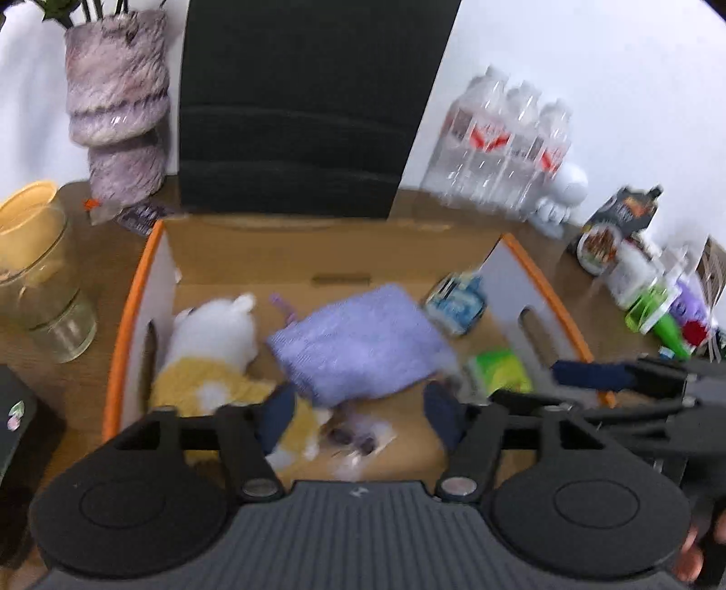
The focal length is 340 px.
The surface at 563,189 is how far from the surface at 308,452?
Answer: 21.5 inches
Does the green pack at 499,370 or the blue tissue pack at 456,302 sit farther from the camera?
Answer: the blue tissue pack
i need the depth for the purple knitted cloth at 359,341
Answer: 10.4 inches
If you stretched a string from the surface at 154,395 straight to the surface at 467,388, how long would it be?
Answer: 9.0 inches
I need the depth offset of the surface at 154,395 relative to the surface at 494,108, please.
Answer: -8.9 inches
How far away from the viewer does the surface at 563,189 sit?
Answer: 18.5 inches
